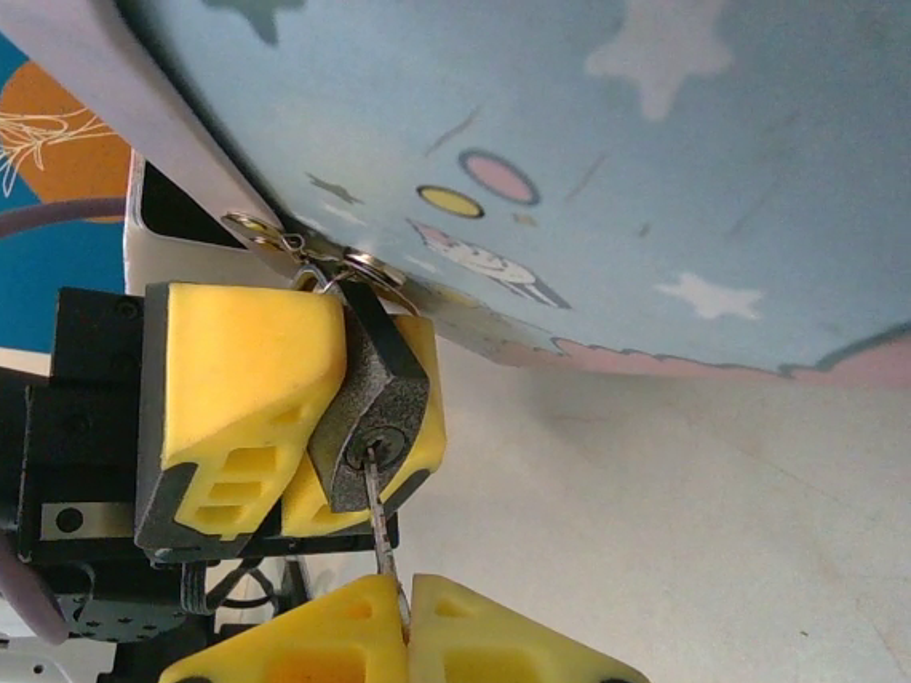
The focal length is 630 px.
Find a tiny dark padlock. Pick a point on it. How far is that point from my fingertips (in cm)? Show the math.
Where the fingertips would meet: pixel (405, 608), depth ≈ 9.4 cm
Tiny dark padlock: pixel (376, 418), depth ≈ 10.3 cm
Forward = object depth - fingertip depth = 10.3 - 9.4 = 0.9 cm
Right of the fingertips ≈ -0.5 cm
Down from the fingertips ≈ -2.8 cm
Total distance = sqrt(forward^2 + right^2 + down^2) = sqrt(0.9^2 + (-0.5)^2 + (-2.8)^2) = 3.0 cm
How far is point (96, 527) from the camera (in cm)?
15.6
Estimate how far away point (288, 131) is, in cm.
6.8
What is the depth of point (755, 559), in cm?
13.7
